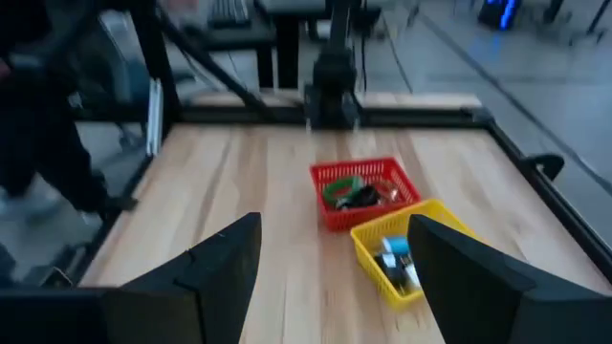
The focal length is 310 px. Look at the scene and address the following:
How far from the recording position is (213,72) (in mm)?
634

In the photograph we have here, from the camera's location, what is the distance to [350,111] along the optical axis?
0.695 meters

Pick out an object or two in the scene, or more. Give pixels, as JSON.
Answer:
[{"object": "green ring", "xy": [340, 187]}]

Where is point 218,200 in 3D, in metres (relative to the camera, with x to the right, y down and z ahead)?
(-0.149, 0.045, 0.530)

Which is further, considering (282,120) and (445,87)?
(445,87)

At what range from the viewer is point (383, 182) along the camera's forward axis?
53.4 cm

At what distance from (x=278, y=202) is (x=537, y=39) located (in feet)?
16.245

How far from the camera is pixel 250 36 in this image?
3.313 ft

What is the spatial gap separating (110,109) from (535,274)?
2.758 feet

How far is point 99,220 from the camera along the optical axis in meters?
0.538

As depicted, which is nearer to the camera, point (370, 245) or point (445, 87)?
point (370, 245)

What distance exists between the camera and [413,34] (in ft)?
13.189

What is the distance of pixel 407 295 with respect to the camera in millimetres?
401

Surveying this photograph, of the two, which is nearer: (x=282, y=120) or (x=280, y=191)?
(x=280, y=191)

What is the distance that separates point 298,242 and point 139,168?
0.345 m

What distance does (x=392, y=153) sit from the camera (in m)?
0.646

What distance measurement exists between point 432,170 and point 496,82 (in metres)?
3.009

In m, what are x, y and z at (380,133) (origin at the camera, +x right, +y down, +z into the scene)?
(0.168, -0.091, 0.702)
